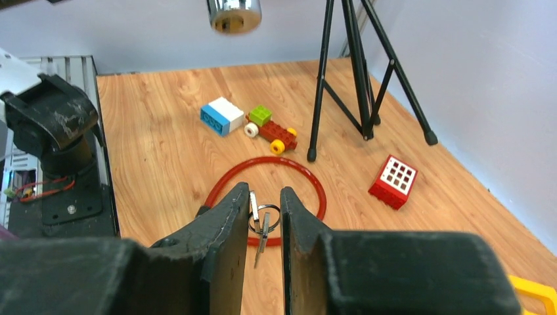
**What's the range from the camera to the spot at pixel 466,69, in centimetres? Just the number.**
62.3

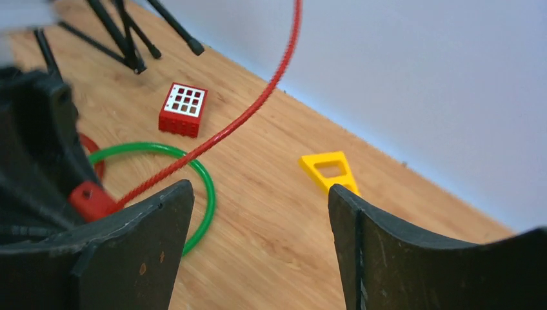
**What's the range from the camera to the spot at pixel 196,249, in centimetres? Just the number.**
34.2

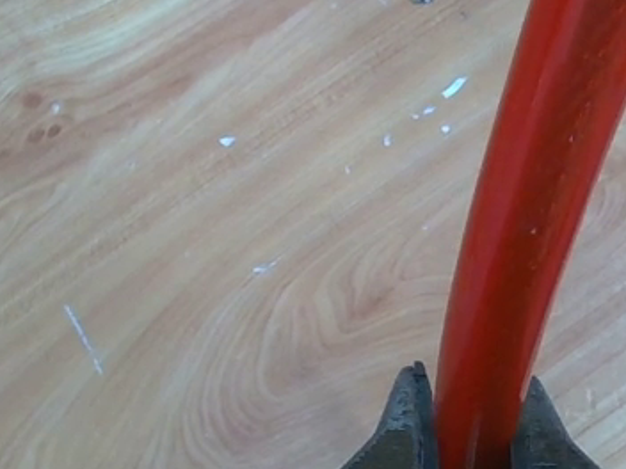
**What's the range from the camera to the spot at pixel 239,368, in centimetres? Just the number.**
23.1

